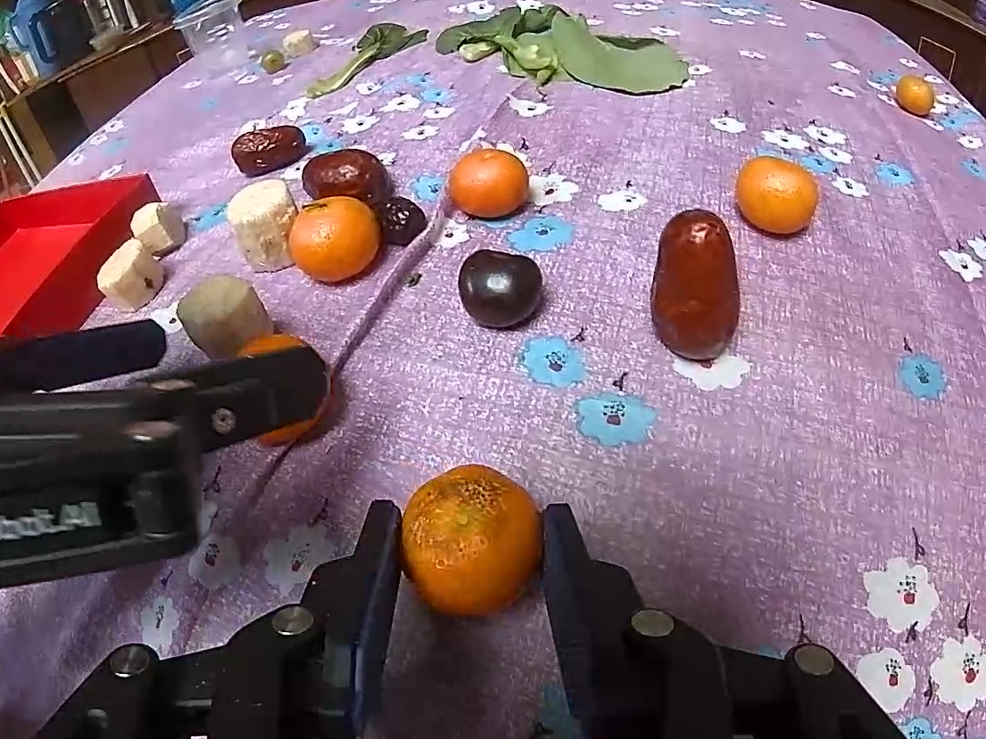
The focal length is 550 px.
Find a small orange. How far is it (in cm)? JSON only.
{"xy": [470, 526], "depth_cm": 10.4}
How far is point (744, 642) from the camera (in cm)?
11.1
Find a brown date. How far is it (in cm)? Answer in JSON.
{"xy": [693, 285], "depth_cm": 14.5}
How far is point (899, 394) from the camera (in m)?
0.144
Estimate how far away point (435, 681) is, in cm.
11.8
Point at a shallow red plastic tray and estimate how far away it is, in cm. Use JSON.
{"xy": [24, 269], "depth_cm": 29.1}
